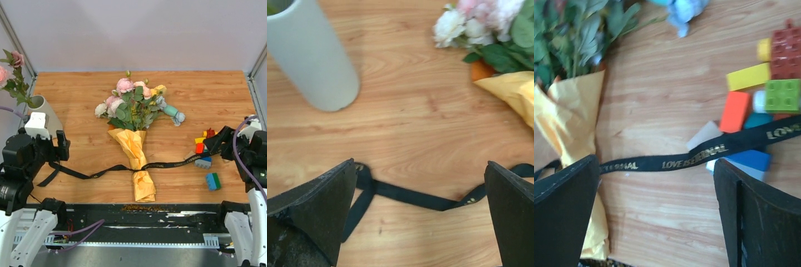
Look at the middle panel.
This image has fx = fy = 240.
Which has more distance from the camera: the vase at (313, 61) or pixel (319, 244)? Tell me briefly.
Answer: The vase at (313, 61), I'd say.
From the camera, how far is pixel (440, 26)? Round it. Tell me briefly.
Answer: That's 43 cm.
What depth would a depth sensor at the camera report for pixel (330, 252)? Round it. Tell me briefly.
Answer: Looks like 11 cm.
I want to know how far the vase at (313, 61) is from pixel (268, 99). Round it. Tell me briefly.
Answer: roughly 20 cm
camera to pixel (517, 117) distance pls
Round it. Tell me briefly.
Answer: 43 cm or so.
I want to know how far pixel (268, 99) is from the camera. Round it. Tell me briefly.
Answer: It's about 46 cm away.
